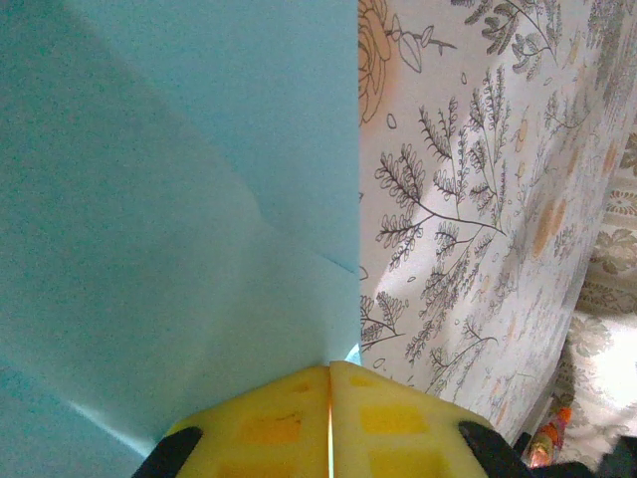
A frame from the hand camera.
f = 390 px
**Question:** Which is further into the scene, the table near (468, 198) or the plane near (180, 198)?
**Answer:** table

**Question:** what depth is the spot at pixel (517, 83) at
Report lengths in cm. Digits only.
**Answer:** 14.4

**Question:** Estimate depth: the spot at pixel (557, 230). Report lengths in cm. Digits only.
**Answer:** 28.6

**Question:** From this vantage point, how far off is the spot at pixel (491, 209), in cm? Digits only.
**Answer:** 16.0

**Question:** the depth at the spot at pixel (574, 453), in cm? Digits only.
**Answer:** 63.9

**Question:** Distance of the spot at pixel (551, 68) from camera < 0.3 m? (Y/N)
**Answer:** Y

